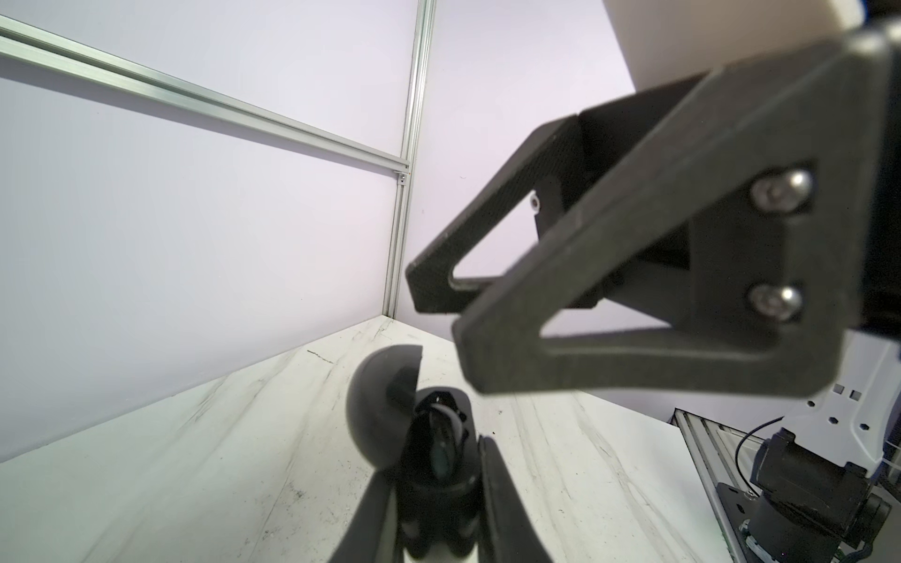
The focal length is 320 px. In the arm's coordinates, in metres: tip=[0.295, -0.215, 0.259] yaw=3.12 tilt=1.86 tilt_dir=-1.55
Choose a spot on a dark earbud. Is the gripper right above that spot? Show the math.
Dark earbud: at (441, 439)
Spot straight below the gripper: (443, 456)
Gap right in the image ≈ -0.003 m
Gap up in the image ≈ -0.014 m (as if seen from straight overhead; perspective puts the point's pixel above the landing spot)
Image right, in the arm's axes = (cos(yaw), sin(yaw)) = (cos(3.12), sin(3.12)) = (-1.000, 0.022)
Image up, in the arm's axes = (-sin(yaw), cos(yaw)) = (-0.022, -1.000)
Move = gap right * image right + gap up * image up = -0.003 * (-1.000, 0.022) + (-0.014) * (-0.022, -1.000) = (0.003, 0.014) m
Goal = tip + move = (0.295, -0.215) + (0.003, 0.014) = (0.298, -0.201) m
Length of the move = sqrt(0.003^2 + 0.014^2) = 0.014 m
Lined up (within 0.02 m)? 0.014 < 0.02, so yes
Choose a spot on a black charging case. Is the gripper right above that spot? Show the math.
Black charging case: at (439, 491)
Spot straight below the gripper: (443, 456)
Gap right in the image ≈ -0.003 m
Gap up in the image ≈ -0.023 m
Image right, in the arm's axes = (cos(yaw), sin(yaw)) = (cos(3.12), sin(3.12)) = (-1.000, 0.022)
Image up, in the arm's axes = (-sin(yaw), cos(yaw)) = (-0.022, -1.000)
Move = gap right * image right + gap up * image up = -0.003 * (-1.000, 0.022) + (-0.023) * (-0.022, -1.000) = (0.004, 0.023) m
Goal = tip + move = (0.295, -0.215) + (0.004, 0.023) = (0.299, -0.192) m
Length of the move = sqrt(0.004^2 + 0.023^2) = 0.023 m
Lined up (within 0.02 m)? 0.023 >= 0.02, so no
